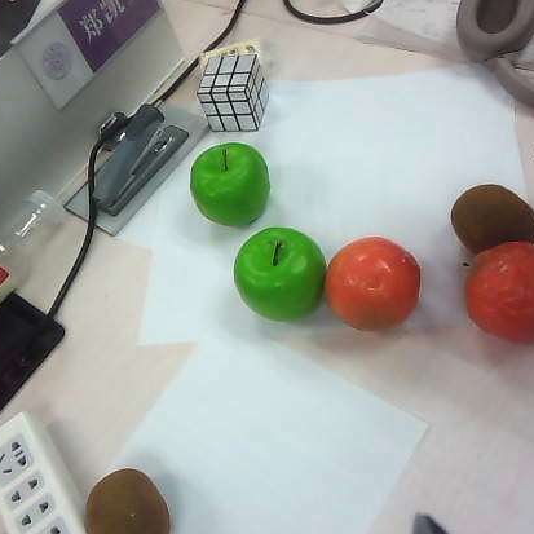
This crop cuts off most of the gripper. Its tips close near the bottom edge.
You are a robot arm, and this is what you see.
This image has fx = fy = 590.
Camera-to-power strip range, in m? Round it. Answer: Looks like 0.48 metres.
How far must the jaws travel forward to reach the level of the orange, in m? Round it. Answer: Still 0.33 metres.
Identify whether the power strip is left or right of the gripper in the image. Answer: For the power strip, it's left.
